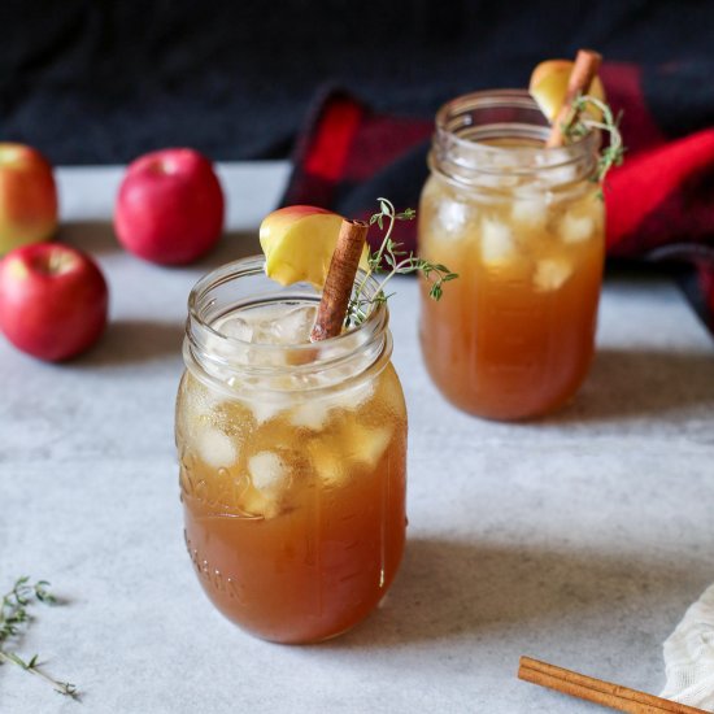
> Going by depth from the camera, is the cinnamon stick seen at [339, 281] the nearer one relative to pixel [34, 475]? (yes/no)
Yes
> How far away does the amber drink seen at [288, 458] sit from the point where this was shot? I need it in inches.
25.7
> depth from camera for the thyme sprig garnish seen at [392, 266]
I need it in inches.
27.1
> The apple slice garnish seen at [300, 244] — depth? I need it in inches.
25.4
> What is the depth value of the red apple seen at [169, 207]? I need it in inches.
37.6
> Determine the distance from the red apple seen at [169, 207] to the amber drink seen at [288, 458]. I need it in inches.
13.0
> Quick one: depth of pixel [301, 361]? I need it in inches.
25.4
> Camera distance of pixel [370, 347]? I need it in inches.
25.9
